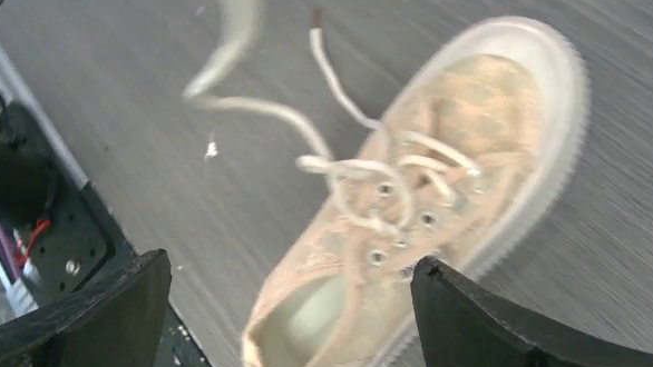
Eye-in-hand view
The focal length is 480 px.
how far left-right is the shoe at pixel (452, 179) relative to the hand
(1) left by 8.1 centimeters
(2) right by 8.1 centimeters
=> 2
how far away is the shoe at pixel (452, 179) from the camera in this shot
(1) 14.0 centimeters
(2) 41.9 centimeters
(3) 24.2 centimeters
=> 3
